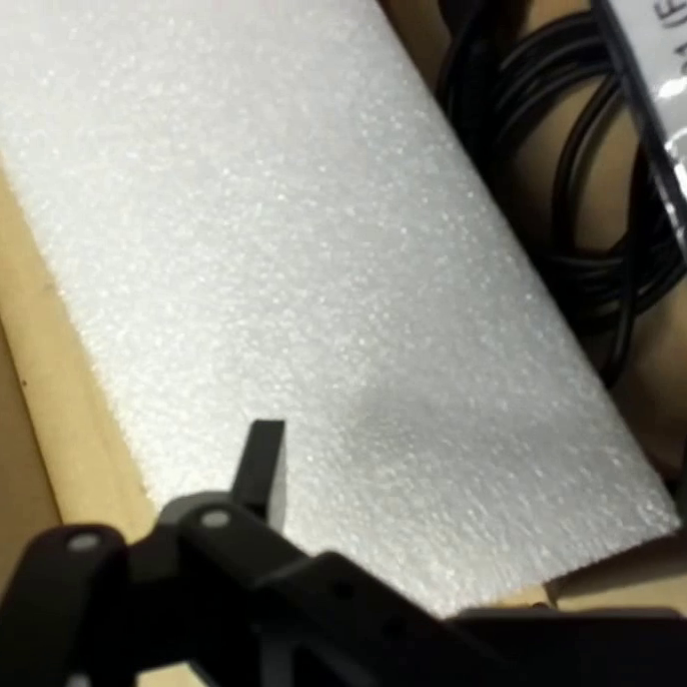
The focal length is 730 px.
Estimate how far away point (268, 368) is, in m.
0.180
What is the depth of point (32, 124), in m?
0.208
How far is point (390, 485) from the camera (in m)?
0.168
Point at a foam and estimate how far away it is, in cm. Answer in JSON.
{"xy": [287, 263], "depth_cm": 18.2}
